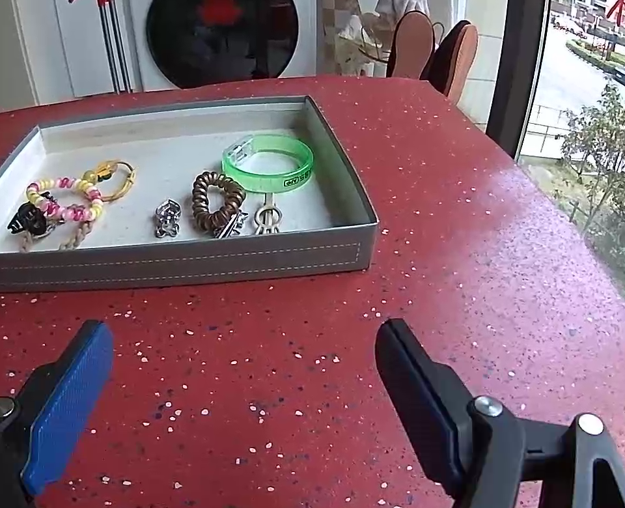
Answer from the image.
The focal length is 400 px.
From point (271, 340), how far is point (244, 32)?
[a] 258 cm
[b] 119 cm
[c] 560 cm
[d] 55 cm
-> b
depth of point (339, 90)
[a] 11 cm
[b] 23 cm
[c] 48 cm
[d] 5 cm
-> c
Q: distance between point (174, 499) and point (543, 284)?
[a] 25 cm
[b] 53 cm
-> a
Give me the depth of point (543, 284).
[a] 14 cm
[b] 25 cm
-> b
